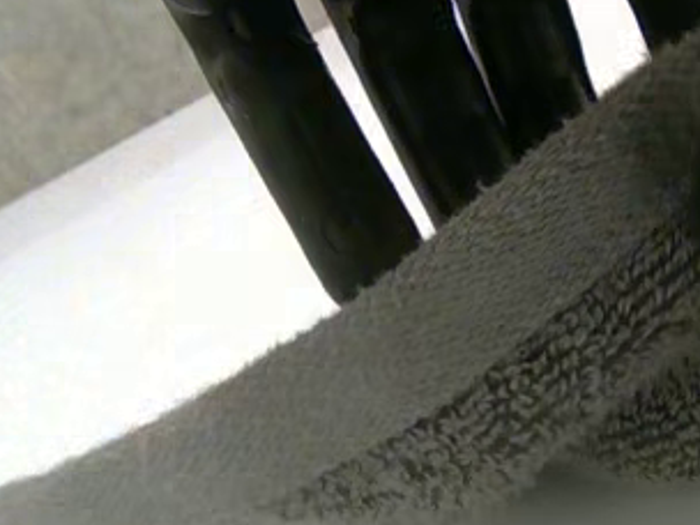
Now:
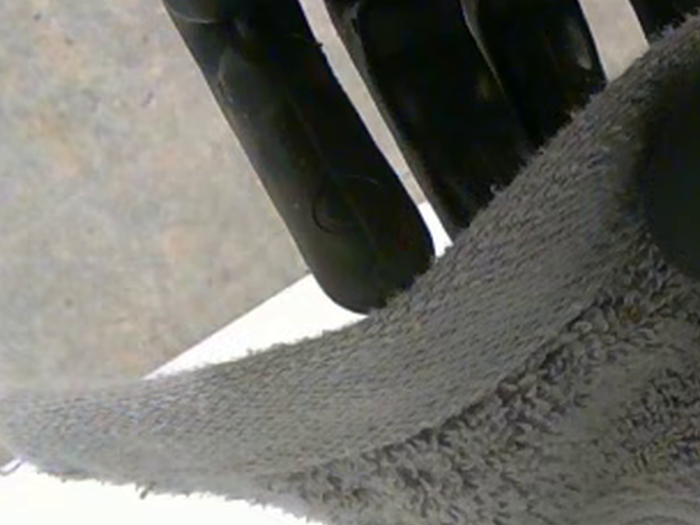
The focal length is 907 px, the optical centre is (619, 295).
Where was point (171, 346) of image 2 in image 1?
[15, 184]
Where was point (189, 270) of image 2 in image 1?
[33, 102]
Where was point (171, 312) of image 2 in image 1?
[14, 146]
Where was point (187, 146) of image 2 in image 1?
out of view
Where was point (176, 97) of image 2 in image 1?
out of view
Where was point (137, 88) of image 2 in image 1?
out of view
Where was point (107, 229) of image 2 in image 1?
out of view
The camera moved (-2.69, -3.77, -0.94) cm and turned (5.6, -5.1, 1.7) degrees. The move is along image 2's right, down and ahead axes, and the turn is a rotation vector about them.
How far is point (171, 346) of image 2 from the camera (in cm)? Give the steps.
In image 1: (15, 184)
Lens distortion: too large to triangulate
Depth ~ 61.7 cm
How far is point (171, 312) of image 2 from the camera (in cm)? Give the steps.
In image 1: (14, 146)
Lens distortion: too large to triangulate
Depth ~ 61.3 cm
